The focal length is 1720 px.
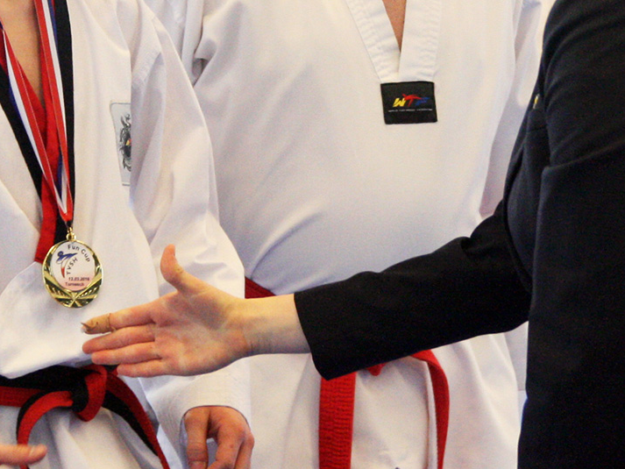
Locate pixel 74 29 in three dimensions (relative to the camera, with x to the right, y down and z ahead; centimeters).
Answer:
(-26, -22, 188)

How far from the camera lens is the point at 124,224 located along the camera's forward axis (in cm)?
186

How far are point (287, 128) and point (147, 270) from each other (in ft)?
1.38

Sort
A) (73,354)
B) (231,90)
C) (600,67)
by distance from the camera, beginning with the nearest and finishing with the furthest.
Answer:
1. (600,67)
2. (73,354)
3. (231,90)

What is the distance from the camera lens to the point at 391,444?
225 centimetres

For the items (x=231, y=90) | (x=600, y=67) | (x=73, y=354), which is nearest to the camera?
(x=600, y=67)

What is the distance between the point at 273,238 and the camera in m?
2.24

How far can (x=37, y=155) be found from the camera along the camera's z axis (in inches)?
70.2

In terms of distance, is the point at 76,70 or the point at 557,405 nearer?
the point at 557,405

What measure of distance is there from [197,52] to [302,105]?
0.52 ft

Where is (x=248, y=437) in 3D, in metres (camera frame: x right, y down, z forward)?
(-0.07, 0.22, 1.93)

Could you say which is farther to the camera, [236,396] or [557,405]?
[236,396]

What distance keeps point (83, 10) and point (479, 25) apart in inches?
25.8

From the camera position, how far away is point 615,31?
4.72ft

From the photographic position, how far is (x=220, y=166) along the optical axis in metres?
2.27

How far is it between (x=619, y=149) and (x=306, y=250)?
34.5 inches

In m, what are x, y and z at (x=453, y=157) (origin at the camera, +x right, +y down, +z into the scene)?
(0.19, -0.10, 2.28)

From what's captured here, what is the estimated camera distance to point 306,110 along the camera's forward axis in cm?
223

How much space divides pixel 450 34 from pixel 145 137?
519 mm

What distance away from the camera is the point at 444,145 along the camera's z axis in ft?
7.47

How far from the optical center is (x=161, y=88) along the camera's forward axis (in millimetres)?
1976

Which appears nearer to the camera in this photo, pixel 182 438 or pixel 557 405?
pixel 557 405

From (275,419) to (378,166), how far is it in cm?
35
